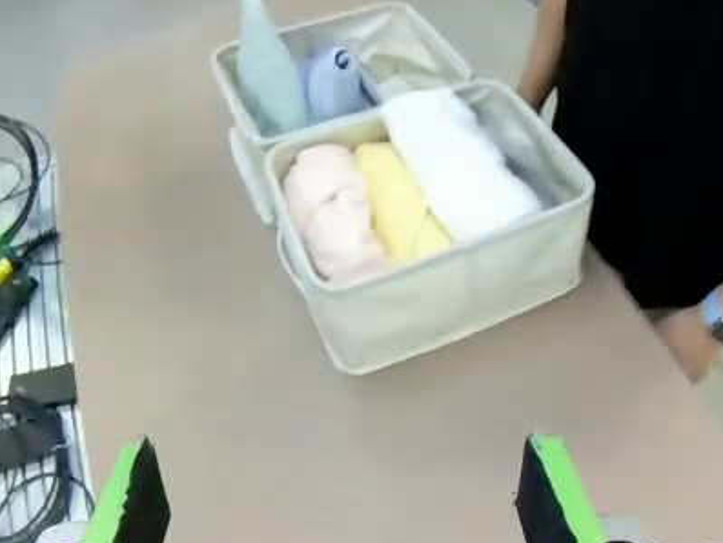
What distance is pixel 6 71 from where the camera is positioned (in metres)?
2.872

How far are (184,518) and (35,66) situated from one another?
115.58 inches

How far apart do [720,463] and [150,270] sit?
66.8 centimetres

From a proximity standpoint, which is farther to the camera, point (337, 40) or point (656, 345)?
point (337, 40)

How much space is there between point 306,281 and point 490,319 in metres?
0.201

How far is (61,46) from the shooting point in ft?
9.560

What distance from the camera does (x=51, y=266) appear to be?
100.1 centimetres

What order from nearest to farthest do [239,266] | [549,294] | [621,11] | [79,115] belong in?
[621,11]
[549,294]
[239,266]
[79,115]

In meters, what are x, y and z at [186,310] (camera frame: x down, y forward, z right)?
(0.045, 0.735, -0.199)

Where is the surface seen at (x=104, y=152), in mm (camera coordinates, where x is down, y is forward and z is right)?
(-178, 929, -384)

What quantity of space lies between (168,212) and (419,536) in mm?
517

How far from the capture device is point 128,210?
847 millimetres

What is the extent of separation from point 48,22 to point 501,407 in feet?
11.217

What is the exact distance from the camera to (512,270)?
61.6cm

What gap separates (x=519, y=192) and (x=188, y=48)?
720 mm

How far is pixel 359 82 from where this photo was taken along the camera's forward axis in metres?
0.698

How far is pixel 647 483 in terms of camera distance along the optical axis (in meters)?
0.555

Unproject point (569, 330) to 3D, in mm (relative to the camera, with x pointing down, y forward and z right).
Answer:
(62, 662, 215)

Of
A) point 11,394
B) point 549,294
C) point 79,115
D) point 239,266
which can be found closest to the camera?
point 549,294

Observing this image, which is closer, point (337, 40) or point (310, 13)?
point (337, 40)

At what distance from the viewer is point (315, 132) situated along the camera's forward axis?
69.4 cm

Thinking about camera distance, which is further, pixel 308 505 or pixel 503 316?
pixel 503 316

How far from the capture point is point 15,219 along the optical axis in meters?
1.034
